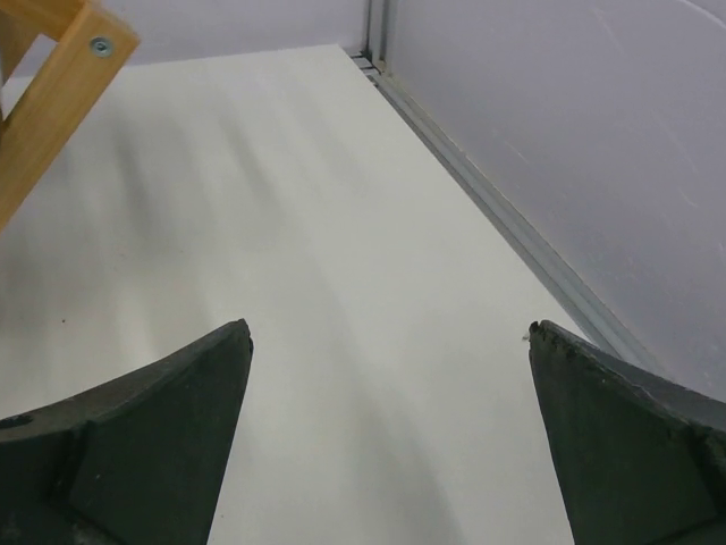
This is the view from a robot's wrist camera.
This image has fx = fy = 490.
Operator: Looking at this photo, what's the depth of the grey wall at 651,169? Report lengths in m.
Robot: It's about 0.312 metres away.
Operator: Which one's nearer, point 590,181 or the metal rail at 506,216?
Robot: Point 590,181, it seems.
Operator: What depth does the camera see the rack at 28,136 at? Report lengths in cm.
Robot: 20.6 centimetres from the camera.
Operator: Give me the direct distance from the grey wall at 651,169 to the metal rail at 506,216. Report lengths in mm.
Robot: Just about 128 millimetres.
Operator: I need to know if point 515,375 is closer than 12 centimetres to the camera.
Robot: No
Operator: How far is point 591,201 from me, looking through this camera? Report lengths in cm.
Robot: Estimated at 36.6 centimetres.
